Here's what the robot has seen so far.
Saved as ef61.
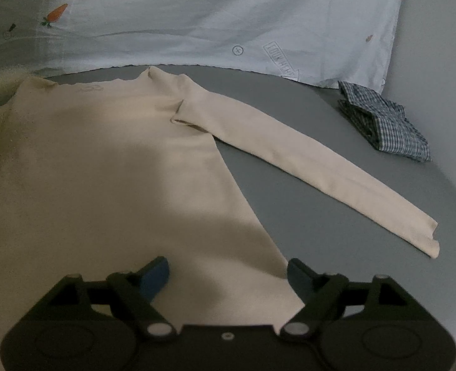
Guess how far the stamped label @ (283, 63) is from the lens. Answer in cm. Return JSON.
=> {"value_cm": 55.6}
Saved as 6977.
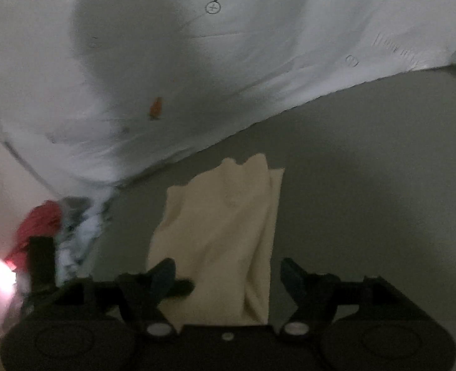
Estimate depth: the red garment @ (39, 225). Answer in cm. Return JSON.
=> {"value_cm": 54.2}
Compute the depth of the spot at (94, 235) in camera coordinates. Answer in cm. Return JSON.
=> {"value_cm": 57.8}
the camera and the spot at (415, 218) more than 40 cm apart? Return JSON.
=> {"value": false}
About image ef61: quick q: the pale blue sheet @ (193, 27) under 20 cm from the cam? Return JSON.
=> {"value": false}
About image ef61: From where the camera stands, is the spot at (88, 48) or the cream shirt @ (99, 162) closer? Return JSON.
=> {"value": "cream shirt @ (99, 162)"}
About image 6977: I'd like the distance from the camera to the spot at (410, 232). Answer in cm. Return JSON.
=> {"value_cm": 18.4}
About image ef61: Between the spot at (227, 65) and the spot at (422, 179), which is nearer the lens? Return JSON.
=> {"value": "spot at (422, 179)"}
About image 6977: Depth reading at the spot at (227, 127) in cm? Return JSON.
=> {"value_cm": 56.9}
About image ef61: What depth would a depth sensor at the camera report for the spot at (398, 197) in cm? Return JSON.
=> {"value_cm": 28.1}
